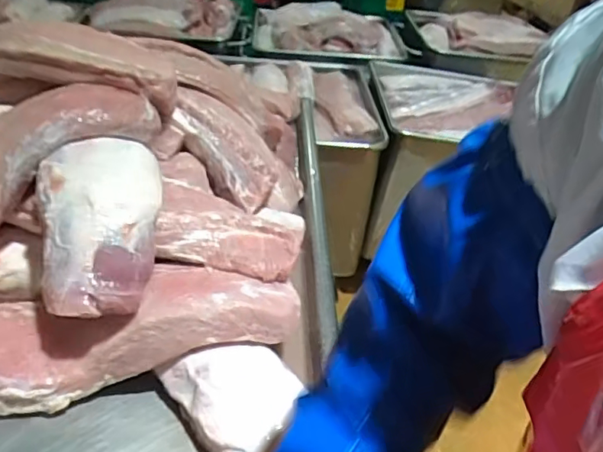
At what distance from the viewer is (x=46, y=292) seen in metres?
0.585

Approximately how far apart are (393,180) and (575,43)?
1365 millimetres

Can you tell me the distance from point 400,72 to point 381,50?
0.598ft

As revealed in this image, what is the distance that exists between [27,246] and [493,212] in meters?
0.587

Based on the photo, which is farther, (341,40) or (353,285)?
(341,40)

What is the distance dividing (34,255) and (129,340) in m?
0.198

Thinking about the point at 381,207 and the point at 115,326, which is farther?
the point at 381,207

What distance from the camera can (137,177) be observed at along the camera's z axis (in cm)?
63.5

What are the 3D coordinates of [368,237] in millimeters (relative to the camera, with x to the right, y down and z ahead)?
(215, 36, 1749)

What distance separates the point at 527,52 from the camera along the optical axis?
7.519 ft

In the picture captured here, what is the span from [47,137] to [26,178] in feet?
0.182

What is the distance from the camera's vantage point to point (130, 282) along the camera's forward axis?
585 mm

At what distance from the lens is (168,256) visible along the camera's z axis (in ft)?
2.159

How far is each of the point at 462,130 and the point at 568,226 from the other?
4.828 feet

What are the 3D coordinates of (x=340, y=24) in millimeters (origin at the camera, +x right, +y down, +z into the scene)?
(164, -861, 2317)

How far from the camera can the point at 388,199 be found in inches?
64.69

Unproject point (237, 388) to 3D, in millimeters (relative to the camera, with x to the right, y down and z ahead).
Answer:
(-71, 177, 595)

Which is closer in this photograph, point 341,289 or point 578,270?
point 578,270

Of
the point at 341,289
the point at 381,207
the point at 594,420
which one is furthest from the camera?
the point at 341,289

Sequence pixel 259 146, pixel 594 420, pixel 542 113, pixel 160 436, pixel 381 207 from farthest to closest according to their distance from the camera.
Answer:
pixel 381 207, pixel 259 146, pixel 160 436, pixel 542 113, pixel 594 420

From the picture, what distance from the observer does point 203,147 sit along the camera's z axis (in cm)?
80.2

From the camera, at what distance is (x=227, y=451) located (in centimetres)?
55.6

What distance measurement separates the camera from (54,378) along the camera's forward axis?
0.593m
